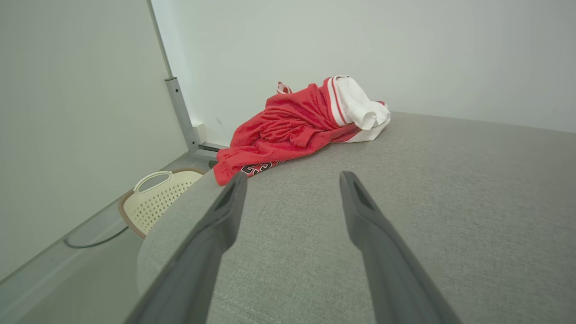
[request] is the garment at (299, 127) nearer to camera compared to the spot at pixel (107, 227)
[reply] Yes.
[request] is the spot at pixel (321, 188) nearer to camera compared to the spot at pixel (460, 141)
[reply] Yes.
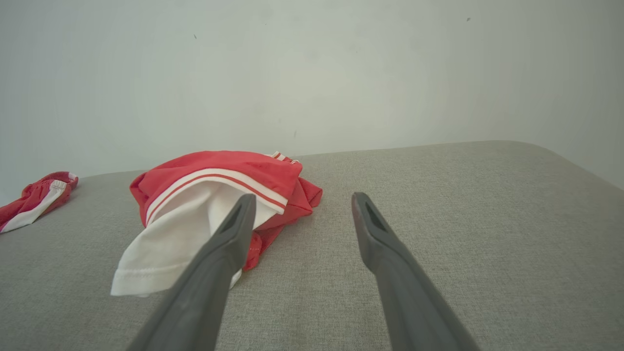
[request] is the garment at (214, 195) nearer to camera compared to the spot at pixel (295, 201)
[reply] Yes.
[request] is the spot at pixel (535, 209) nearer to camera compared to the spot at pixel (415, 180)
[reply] Yes.
